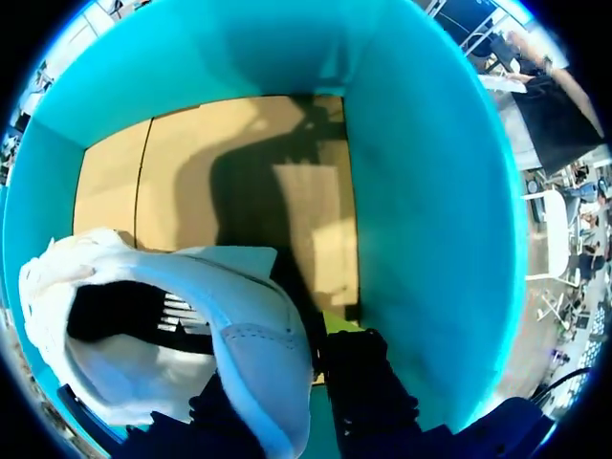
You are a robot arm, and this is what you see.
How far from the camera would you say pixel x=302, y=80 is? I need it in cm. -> 14.6
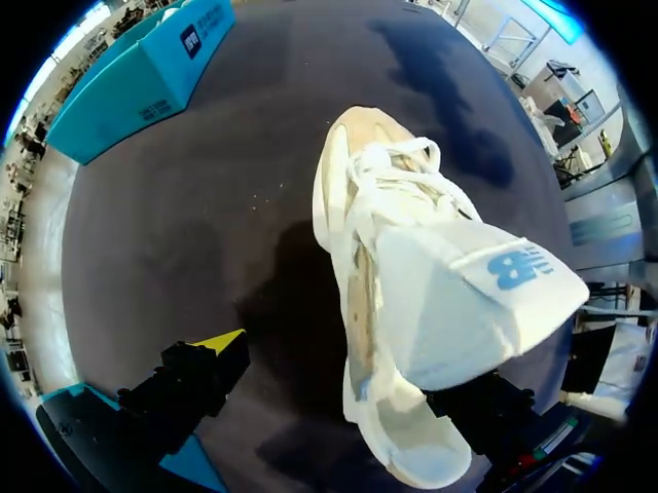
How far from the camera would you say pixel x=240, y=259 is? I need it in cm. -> 18.1
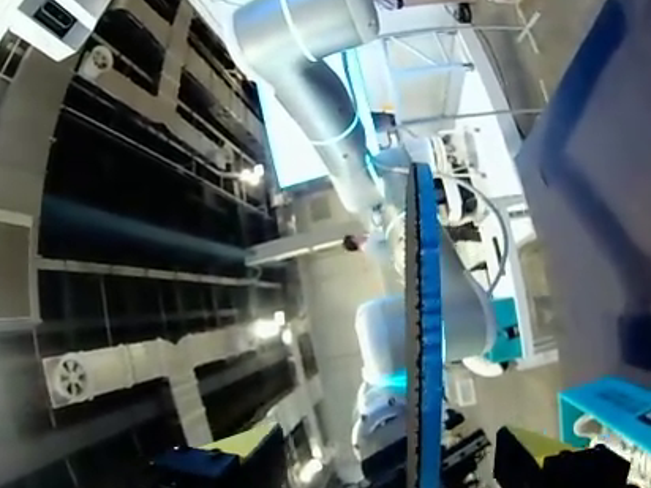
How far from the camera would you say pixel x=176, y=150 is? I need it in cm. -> 462.7
